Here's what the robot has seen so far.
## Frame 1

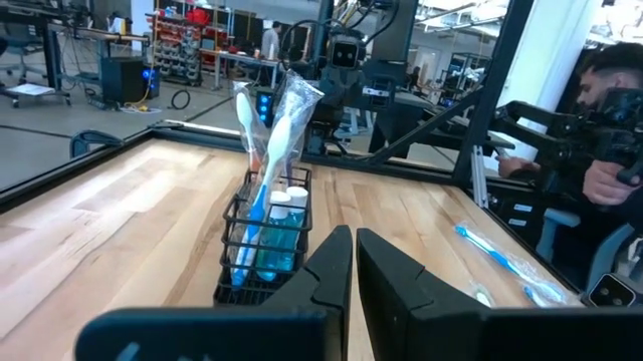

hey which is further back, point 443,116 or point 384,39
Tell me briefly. Probably point 443,116.
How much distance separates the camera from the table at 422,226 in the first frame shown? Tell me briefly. Estimated at 56.3 cm.
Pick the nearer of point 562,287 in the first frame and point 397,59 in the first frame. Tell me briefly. Closer: point 562,287 in the first frame
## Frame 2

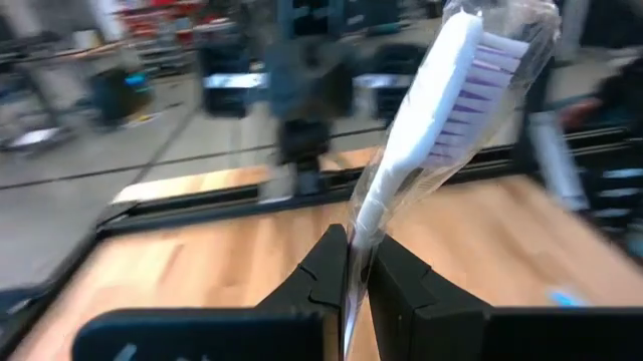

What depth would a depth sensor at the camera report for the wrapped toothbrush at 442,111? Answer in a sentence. It's about 6.7 cm away.
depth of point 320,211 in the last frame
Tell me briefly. Looks like 54.1 cm.
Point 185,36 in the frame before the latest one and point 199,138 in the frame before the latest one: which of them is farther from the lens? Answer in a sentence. My answer is point 185,36 in the frame before the latest one.
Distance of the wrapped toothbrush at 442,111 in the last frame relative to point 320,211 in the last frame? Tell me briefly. Roughly 47.9 cm in a straight line.
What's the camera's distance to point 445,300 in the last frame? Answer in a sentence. It's 6.0 cm away.
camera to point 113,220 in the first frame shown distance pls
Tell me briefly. Maybe 42.2 cm.
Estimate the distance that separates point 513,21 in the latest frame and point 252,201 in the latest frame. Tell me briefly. Around 52.0 cm.
